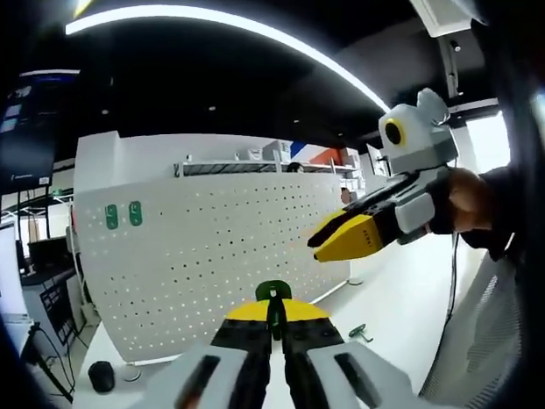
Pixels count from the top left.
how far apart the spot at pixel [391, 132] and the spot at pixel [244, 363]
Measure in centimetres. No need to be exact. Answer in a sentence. The estimated distance from the spot at pixel [244, 363] to the spot at pixel [391, 132] is 20 centimetres.
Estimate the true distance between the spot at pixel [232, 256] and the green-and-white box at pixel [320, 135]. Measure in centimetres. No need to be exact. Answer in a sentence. I can't find the green-and-white box in this picture.
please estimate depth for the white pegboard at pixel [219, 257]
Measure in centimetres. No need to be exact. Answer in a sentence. The photo places the white pegboard at pixel [219, 257] at a depth of 35 centimetres.
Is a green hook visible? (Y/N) Y
